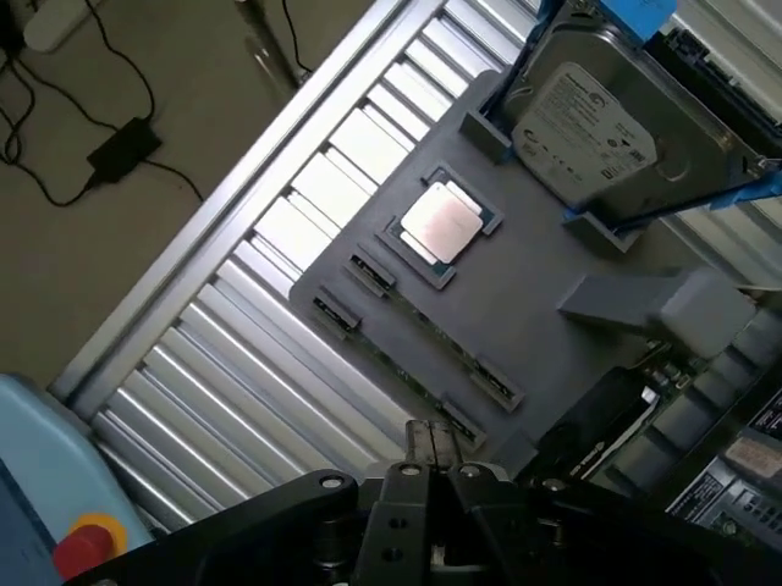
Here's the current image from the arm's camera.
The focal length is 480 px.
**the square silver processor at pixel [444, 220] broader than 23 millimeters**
yes

